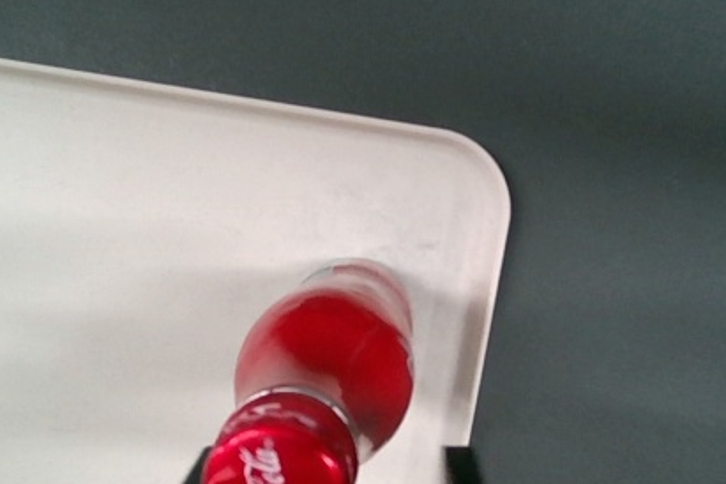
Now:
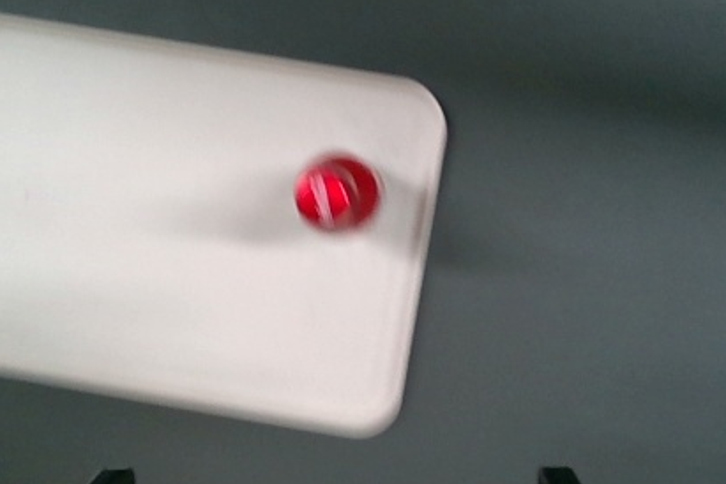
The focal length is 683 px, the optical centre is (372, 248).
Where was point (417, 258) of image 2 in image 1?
[459, 419]
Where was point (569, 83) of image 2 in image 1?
[715, 130]
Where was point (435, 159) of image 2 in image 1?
[492, 259]
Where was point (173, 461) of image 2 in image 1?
out of view
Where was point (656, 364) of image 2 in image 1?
out of view
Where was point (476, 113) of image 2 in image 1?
[559, 181]
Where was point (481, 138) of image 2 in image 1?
[568, 223]
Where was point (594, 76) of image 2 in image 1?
out of view
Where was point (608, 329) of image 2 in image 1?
out of view
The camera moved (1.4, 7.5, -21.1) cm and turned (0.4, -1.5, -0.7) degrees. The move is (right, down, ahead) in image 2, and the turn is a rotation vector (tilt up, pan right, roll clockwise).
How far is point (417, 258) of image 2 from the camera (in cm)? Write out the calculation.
In image 1: (459, 419)
Lens distortion: small
Corrected for the turn = (459, 419) rotated by (-0.4, 1.5, 0.7) degrees = (475, 426)
Shift in y = 426 - 258 = 168 px
Pixels from centre = 426 - 248 = 178 px
Depth = (focal length * move down - pixels from centre * move ahead) / shift = (683 * 7.5 - 178 * (-21.1)) / 168 = (5122.5 - (-3755.8)) / 168 = 8878.3 / 168 = 52.8 cm
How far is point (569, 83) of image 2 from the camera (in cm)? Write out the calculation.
In image 1: (715, 130)
Lens distortion: small
Corrected for the turn = (715, 130) rotated by (-0.4, 1.5, 0.7) degrees = (739, 138)
Shift in x = 739 - 569 = 170 px
Pixels from centre = 739 - 372 = 367 px
Depth = (focal length * move right - pixels from centre * move ahead) / shift = (683 * 1.4 - 367 * (-21.1)) / 170 = (956.2 - (-7743.7)) / 170 = 8699.9 / 170 = 51.2 cm
